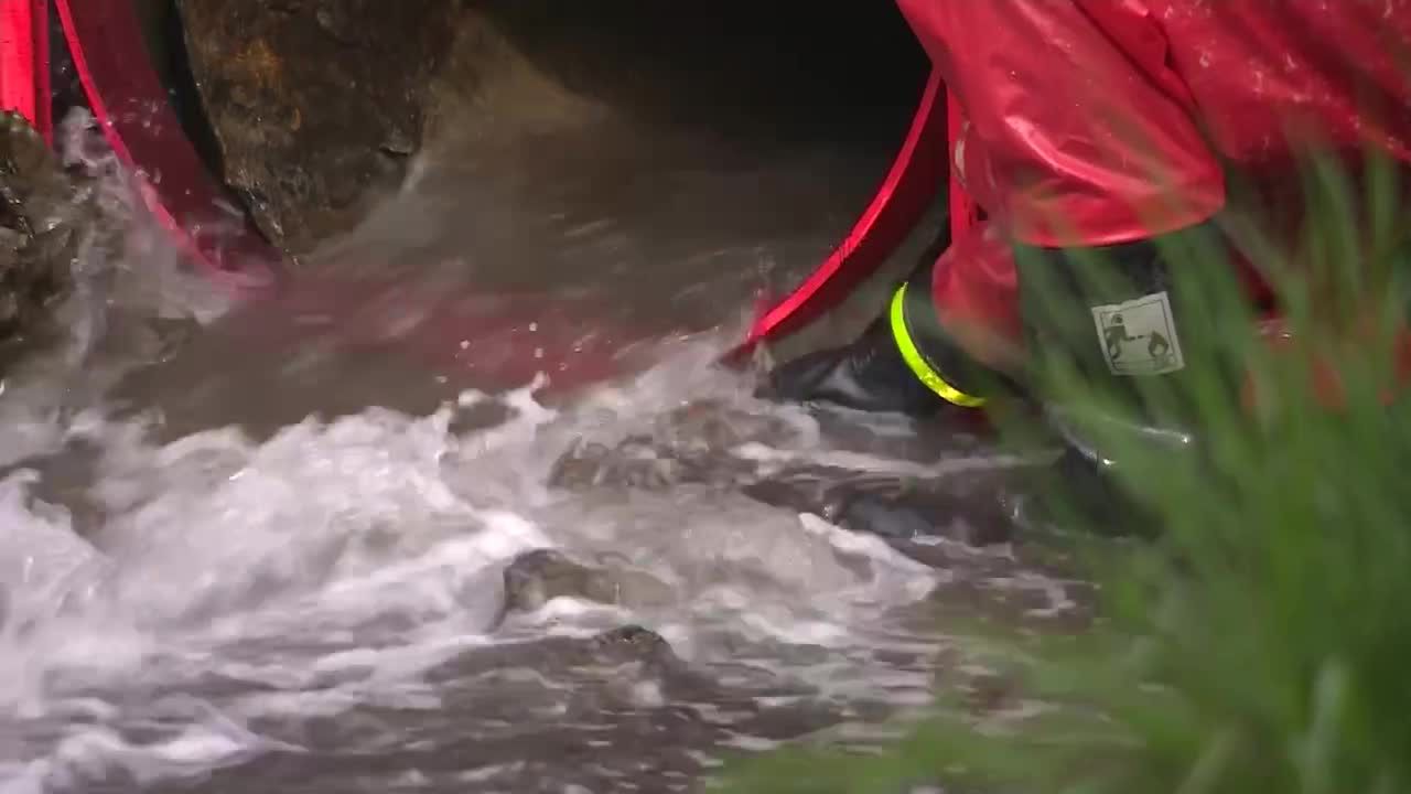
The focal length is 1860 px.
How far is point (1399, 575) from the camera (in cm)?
97.6
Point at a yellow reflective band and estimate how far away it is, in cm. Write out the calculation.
Pixel: (922, 362)
Opposite edges: (892, 296), (962, 407)
Apparent size = √((962 − 892)² + (407 − 296)²) = 131 px
Physical size ≈ 13.8 cm
Distance from the camera = focal length × physical size / apparent size = 1860 × 13.8 / 131 = 195.9 cm
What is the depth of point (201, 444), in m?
2.026
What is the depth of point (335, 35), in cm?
251.0
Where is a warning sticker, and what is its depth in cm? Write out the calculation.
Pixel: (1139, 336)
Opposite edges: (1092, 308), (1184, 363)
Apparent size = √((1184 − 1092)² + (363 − 308)²) = 107 px
Physical size ≈ 8.3 cm
Distance from the camera = focal length × physical size / apparent size = 1860 × 8.3 / 107 = 144.3 cm
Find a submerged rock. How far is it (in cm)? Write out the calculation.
Pixel: (578, 582)
Opposite edges: (504, 578), (670, 588)
Apparent size = √((670 − 504)² + (588 − 578)²) = 166 px
Physical size ≈ 15.2 cm
Distance from the camera = focal length × physical size / apparent size = 1860 × 15.2 / 166 = 170.3 cm
